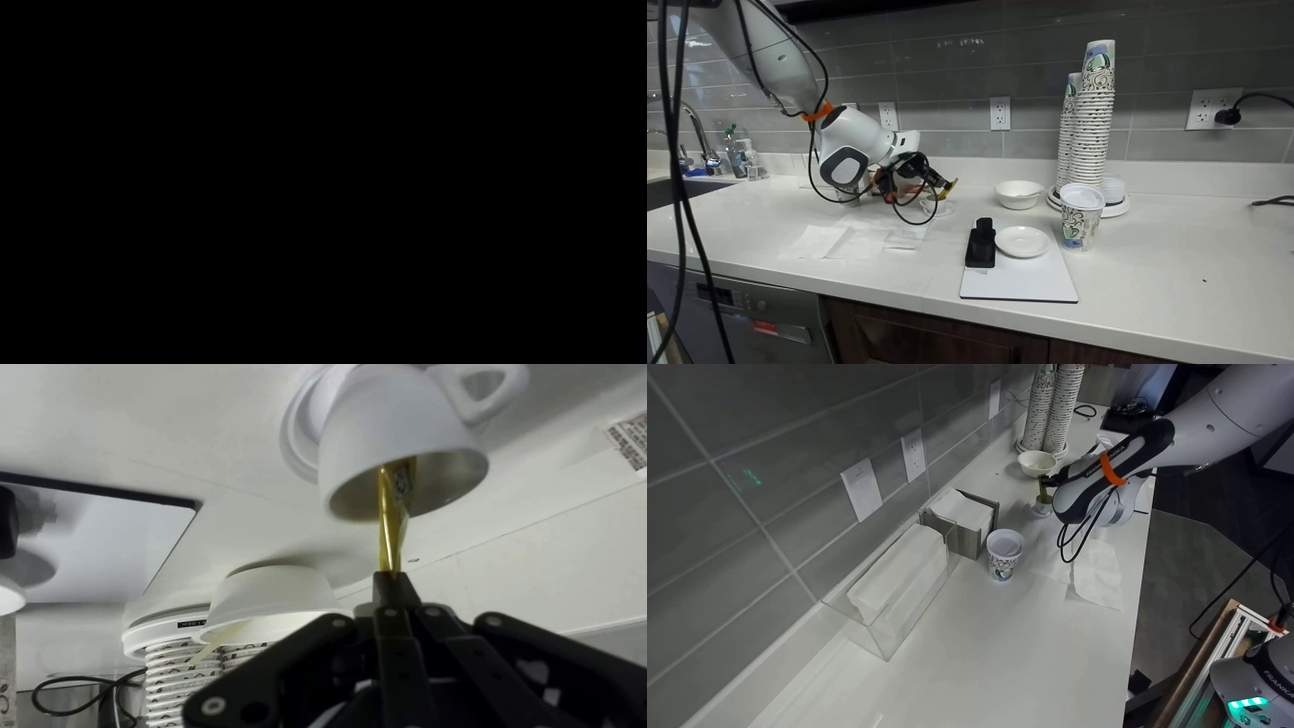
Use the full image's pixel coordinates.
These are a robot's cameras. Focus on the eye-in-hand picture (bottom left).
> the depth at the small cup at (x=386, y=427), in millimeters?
116 mm
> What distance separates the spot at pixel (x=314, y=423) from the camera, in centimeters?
15.6 cm
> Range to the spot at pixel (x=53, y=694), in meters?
0.935 m
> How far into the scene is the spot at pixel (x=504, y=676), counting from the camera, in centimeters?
8.8 cm
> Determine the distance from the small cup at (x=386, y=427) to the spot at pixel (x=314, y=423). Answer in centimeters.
4.9 cm
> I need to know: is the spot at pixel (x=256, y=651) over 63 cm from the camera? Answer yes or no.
No
